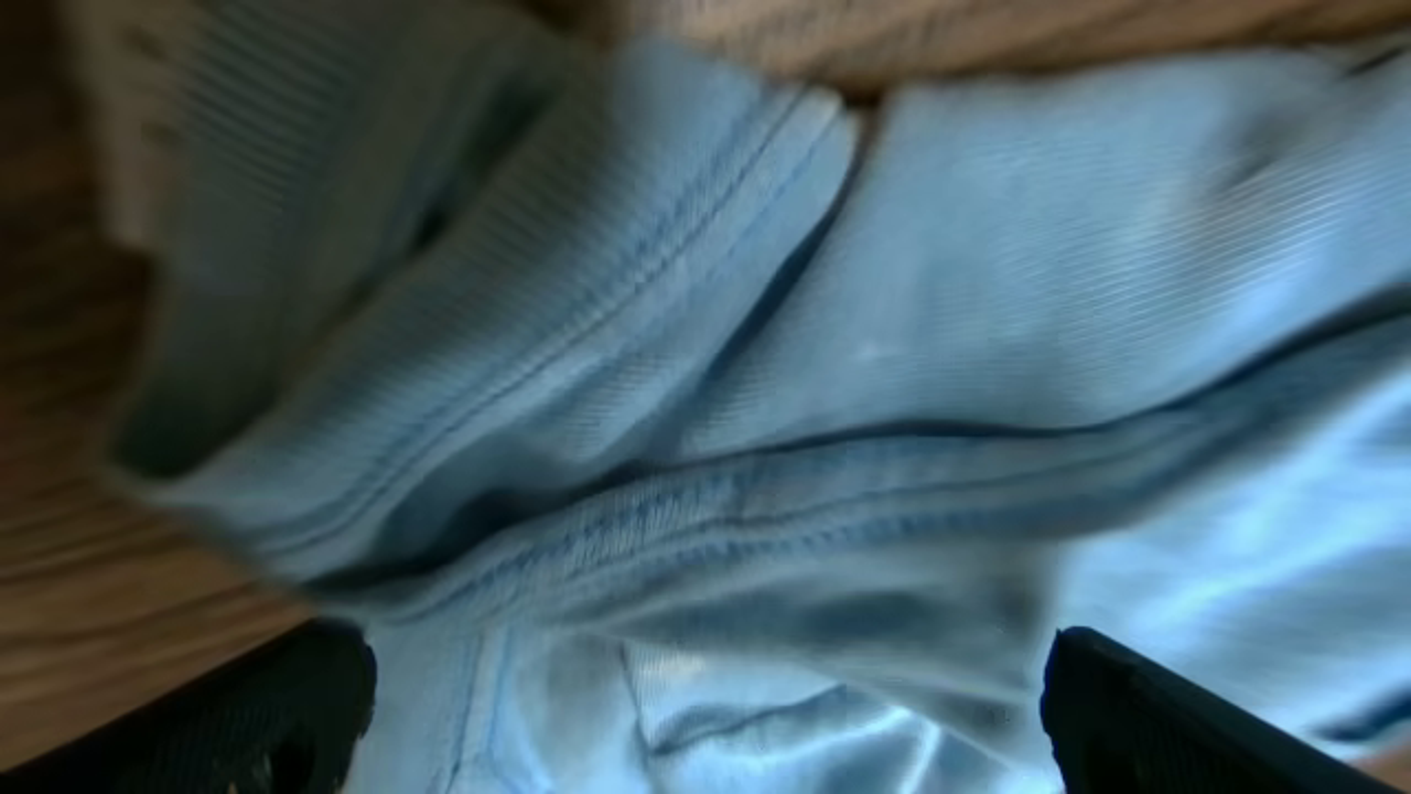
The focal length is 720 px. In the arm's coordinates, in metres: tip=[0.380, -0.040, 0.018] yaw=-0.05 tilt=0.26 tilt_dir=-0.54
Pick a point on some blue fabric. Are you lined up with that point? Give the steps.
Blue fabric: at (722, 409)
Spot straight below the gripper: (671, 541)
Error right in the image: about 0.008 m
Error up in the image: about 0.022 m
Image right, in the arm's axes = (cos(yaw), sin(yaw)) = (cos(-0.05), sin(-0.05)) = (0.999, -0.050)
Image up, in the arm's axes = (-sin(yaw), cos(yaw)) = (0.050, 0.999)
Move = error right * image right + error up * image up = 0.008 * (0.999, -0.050) + 0.022 * (0.050, 0.999) = (0.009, 0.022) m
New position = tip + move = (0.380, -0.040) + (0.009, 0.022) = (0.389, -0.018) m
Distance to move = sqrt(0.009^2 + 0.022^2) = 0.024 m
Lined up (within 0.02 m)? 0.024 >= 0.02, so no
